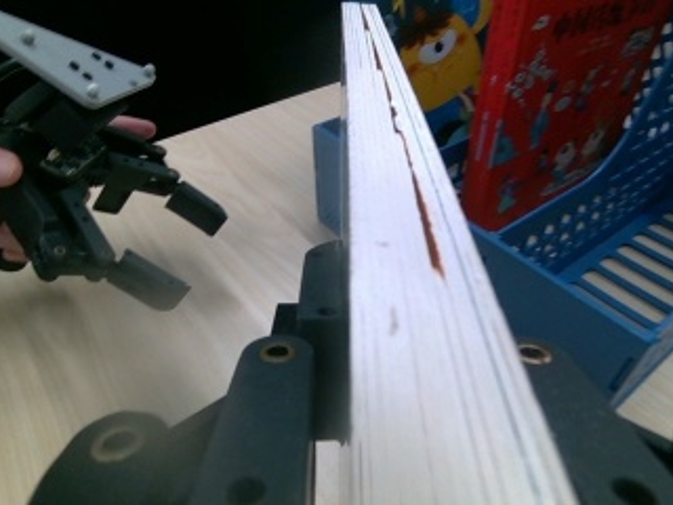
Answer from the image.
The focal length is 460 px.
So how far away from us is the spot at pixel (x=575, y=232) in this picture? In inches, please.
12.1
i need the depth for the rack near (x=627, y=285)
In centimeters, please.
32.7
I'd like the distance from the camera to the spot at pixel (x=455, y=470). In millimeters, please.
49
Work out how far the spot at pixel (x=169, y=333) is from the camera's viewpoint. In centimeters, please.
31.0
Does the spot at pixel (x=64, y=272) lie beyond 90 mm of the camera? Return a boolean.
True
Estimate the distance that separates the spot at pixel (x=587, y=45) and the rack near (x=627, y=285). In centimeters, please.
16.9
